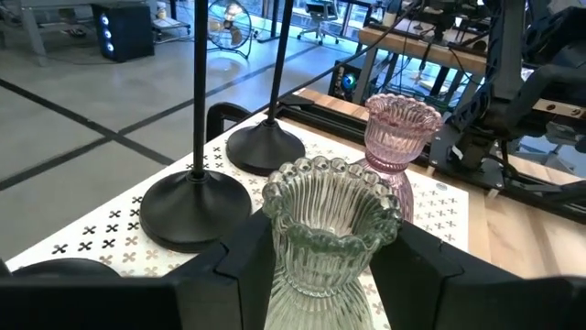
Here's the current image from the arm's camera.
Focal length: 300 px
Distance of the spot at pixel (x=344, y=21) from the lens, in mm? Around 4138 millimetres.
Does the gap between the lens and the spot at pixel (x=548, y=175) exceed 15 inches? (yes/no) yes
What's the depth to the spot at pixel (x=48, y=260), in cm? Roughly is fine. 14 centimetres from the camera.
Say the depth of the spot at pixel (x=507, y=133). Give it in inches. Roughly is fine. Looks like 18 inches.
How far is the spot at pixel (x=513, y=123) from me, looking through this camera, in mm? 292 millimetres.
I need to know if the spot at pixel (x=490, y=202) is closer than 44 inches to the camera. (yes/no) yes
